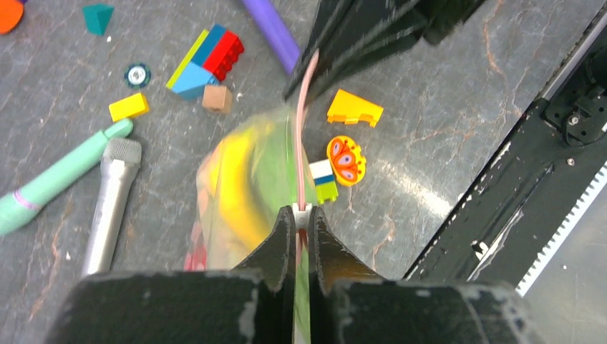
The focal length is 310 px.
estimated depth of the point at (345, 228):
415 millimetres
straight-line distance the point at (245, 110) to the point at (345, 228):
216 millimetres
camera depth of the point at (171, 247):
425 millimetres
true distance the point at (171, 247) to the point at (107, 57):
301 millimetres
depth to the point at (245, 110):
440 millimetres
